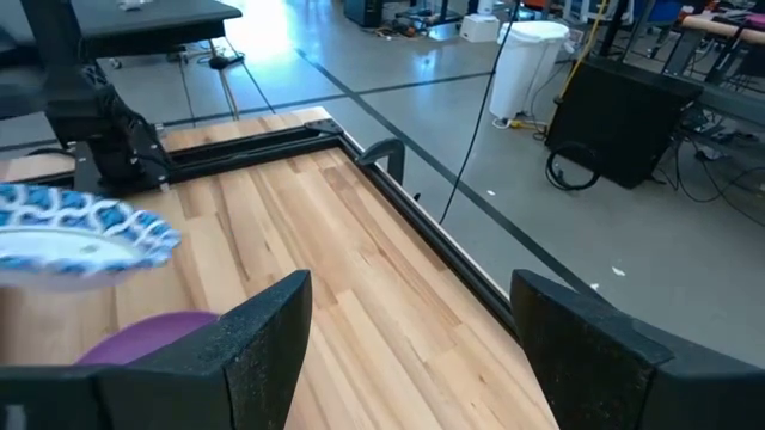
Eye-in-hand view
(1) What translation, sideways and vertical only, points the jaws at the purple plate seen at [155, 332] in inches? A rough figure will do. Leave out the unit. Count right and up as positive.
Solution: -10, -8
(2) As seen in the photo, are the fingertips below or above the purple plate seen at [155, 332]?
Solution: above
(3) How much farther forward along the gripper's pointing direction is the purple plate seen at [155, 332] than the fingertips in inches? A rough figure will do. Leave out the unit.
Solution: 10
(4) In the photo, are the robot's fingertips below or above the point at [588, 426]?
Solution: above
